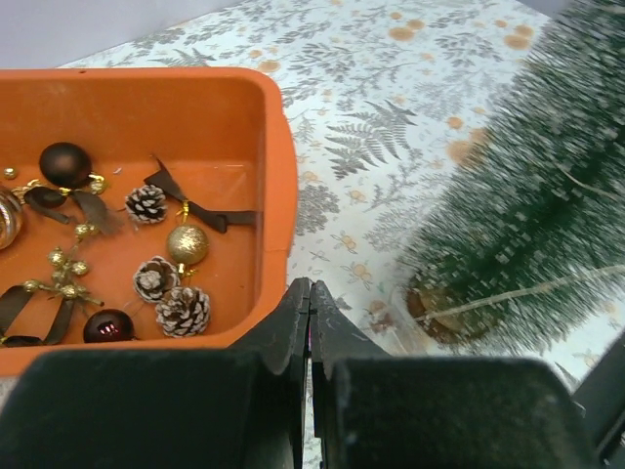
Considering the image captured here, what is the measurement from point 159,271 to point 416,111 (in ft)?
1.229

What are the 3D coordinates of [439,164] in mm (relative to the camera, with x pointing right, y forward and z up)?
(150, 451, 87)

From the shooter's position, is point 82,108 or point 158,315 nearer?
point 158,315

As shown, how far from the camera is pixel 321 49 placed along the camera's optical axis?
573 mm

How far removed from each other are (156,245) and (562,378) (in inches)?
15.29

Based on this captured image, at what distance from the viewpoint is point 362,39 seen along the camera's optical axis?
59.0cm

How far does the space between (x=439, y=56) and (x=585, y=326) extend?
0.425m

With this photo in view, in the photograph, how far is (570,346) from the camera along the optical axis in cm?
33.8

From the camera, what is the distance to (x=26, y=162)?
417mm

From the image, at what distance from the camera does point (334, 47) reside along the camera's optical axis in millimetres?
577

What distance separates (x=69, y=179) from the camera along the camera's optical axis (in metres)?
0.386

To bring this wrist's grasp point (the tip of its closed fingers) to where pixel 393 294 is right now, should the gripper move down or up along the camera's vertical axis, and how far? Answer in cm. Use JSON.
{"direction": "down", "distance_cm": 3.4}

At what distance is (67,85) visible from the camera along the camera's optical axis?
359 mm

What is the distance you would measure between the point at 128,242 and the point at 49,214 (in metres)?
0.076

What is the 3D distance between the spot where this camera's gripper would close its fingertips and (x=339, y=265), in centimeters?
22.9

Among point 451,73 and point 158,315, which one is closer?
point 158,315

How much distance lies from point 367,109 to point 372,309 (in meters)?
0.278

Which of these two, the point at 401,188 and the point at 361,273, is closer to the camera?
the point at 361,273

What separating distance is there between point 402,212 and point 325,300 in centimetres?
31.3

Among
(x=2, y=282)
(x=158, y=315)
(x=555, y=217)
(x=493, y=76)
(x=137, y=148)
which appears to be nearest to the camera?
(x=555, y=217)

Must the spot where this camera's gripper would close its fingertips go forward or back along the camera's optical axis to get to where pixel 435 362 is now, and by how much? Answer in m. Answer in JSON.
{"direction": "back", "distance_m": 0.115}

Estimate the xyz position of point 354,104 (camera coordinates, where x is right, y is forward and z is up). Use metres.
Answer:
(0.054, 0.507, 0.179)

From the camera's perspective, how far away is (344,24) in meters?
0.611

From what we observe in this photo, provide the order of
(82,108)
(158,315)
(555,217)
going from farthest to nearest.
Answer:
(82,108) → (158,315) → (555,217)

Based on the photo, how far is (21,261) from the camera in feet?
1.171

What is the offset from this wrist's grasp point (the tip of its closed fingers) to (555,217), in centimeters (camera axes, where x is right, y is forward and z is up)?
(11.7, 3.1, 2.9)

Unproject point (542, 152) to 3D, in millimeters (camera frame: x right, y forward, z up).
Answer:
(106, 175, 39)
